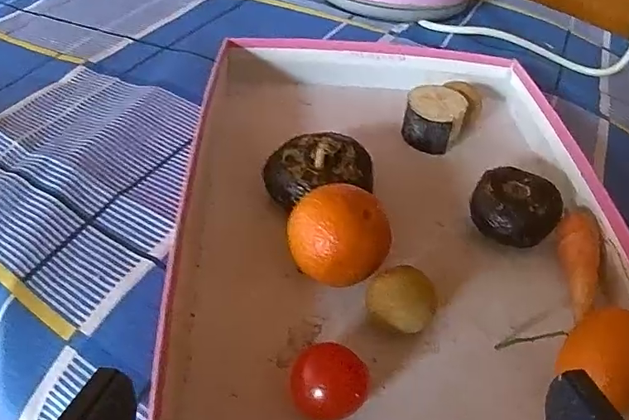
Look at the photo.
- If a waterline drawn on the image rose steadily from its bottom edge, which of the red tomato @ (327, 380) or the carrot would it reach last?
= the carrot
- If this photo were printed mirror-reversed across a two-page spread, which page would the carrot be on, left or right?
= left
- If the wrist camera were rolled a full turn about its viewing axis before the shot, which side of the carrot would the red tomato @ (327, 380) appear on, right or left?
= left
